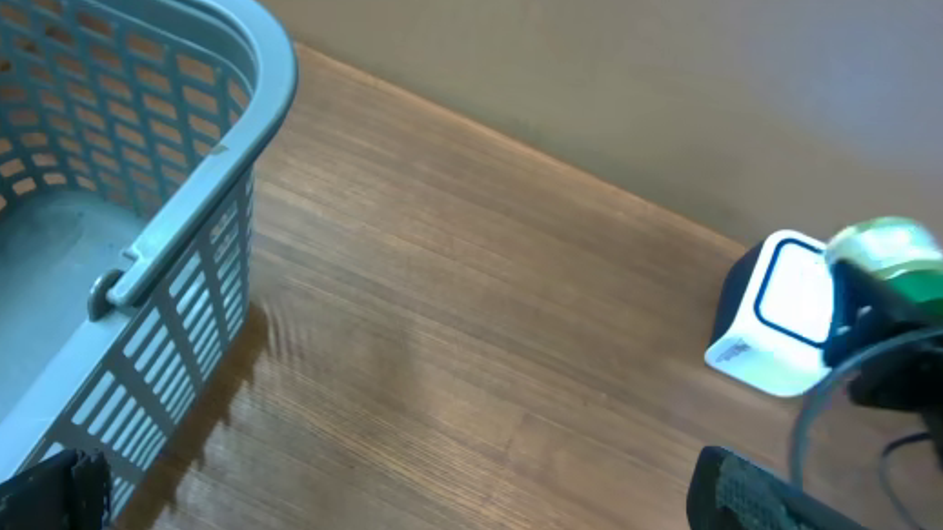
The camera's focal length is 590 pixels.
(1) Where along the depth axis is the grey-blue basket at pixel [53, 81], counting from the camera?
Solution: 412 mm
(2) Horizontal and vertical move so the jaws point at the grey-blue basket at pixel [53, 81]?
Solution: left 241 mm and up 12 mm
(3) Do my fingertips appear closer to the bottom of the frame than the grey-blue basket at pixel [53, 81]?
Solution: yes
